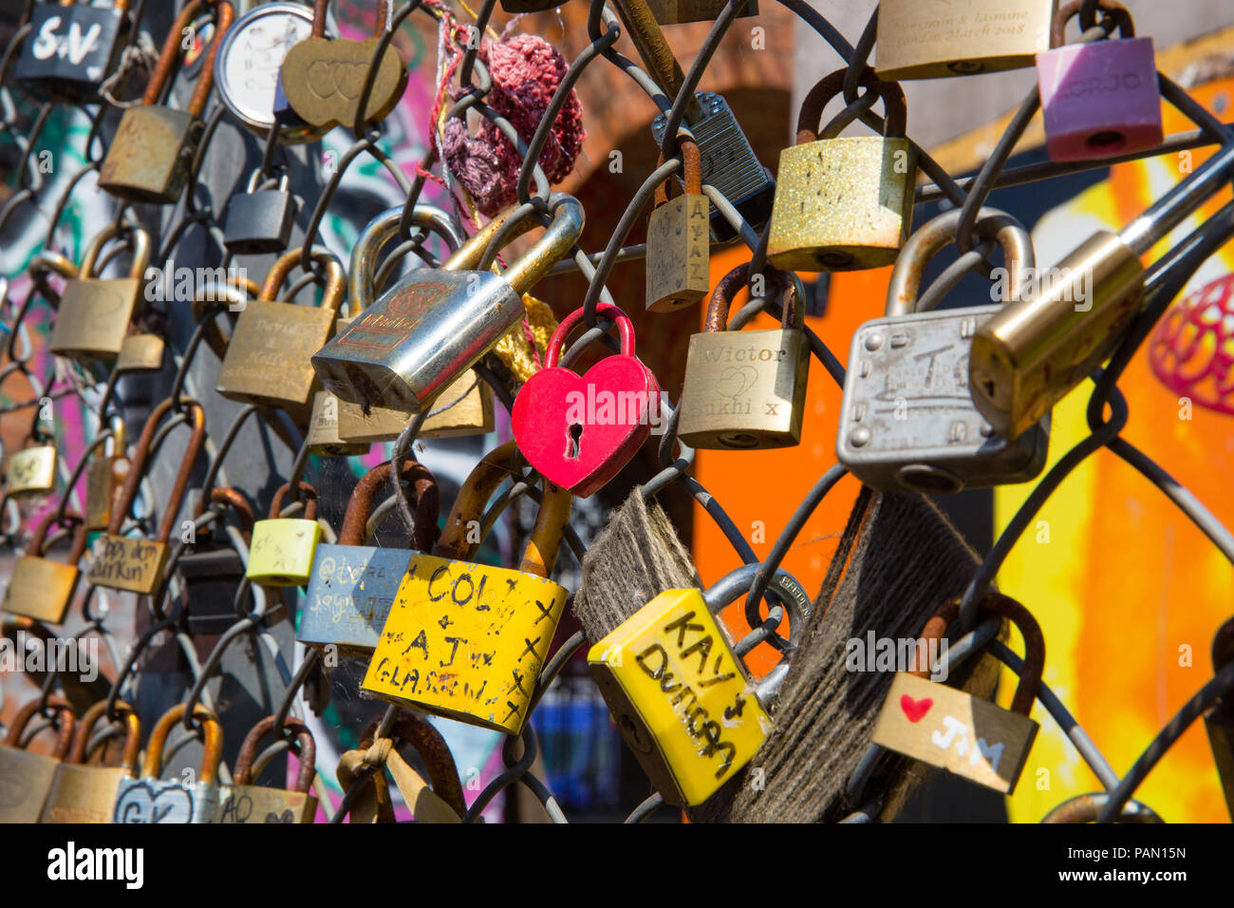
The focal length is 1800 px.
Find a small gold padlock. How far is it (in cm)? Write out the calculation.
Location: (744, 376)
Edges: (727, 447), (772, 270)
Apparent size = sqrt((772 - 727)**2 + (447 - 270)**2) = 183 px
Actual size ~ 5.4 cm
Distance = focal length * actual size / apparent size = 1800 * 5.4 / 183 = 53.1 cm
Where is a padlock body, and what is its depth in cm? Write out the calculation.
Location: (679, 695)
Edges: (645, 607), (716, 789)
Apparent size = sqrt((716 - 645)**2 + (789 - 607)**2) = 195 px
Actual size ~ 5.7 cm
Distance = focal length * actual size / apparent size = 1800 * 5.7 / 195 = 52.6 cm
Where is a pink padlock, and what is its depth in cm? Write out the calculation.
Location: (585, 413)
Edges: (553, 482), (627, 319)
Apparent size = sqrt((627 - 553)**2 + (482 - 319)**2) = 179 px
Actual size ~ 5.6 cm
Distance = focal length * actual size / apparent size = 1800 * 5.6 / 179 = 56.3 cm
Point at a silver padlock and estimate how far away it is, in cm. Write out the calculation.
Location: (932, 381)
Edges: (914, 489), (957, 210)
Apparent size = sqrt((957 - 914)**2 + (489 - 210)**2) = 282 px
Actual size ~ 7.3 cm
Distance = focal length * actual size / apparent size = 1800 * 7.3 / 282 = 46.6 cm
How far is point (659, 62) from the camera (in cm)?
60.7
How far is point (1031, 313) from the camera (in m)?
0.44
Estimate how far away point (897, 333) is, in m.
0.47
